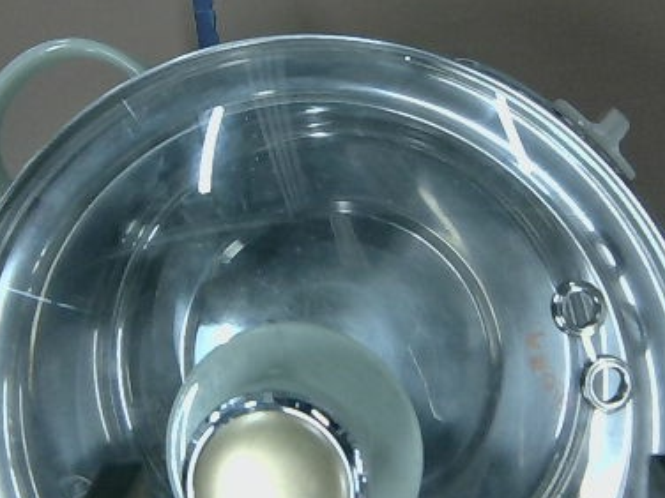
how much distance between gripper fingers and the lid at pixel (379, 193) 0.172 m.
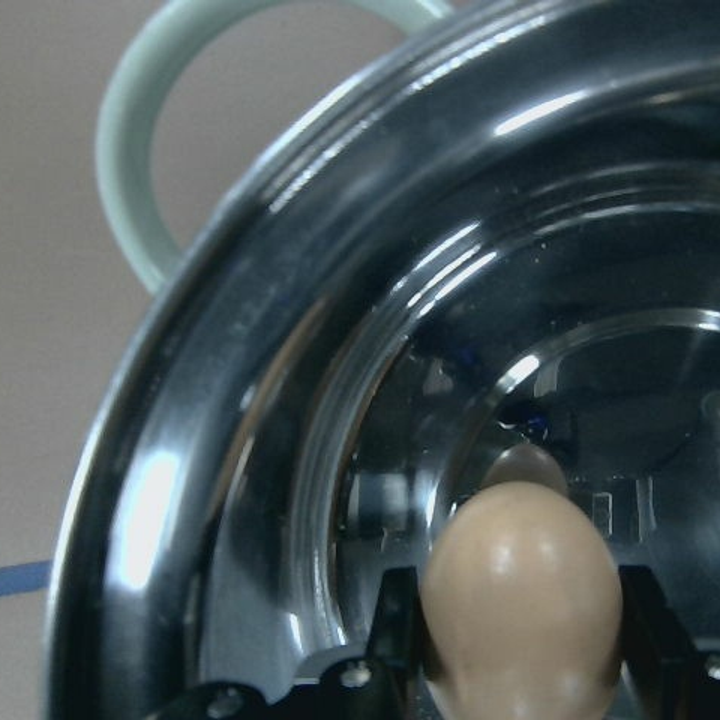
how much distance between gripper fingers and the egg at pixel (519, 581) 0.031 m.
